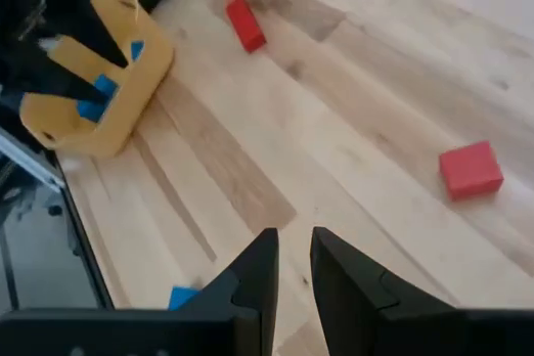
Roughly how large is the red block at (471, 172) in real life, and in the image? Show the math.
Real span ≈ 3.3 cm
Opposite edges: (464, 147), (477, 195)
Span in pixels = sqrt((477 - 464)^2 + (195 - 147)^2) = 50 px
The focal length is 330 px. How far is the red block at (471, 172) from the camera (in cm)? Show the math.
Depth = focal length * real span / span in pixels = 330 * 3.3 / 50 = 21.8 cm
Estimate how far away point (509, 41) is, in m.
0.254
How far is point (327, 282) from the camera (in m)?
0.085
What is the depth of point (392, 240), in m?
0.257
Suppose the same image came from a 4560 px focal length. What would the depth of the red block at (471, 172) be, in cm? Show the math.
Depth = focal length * real span / span in pixels = 4560 * 3.3 / 50 = 301.0 cm
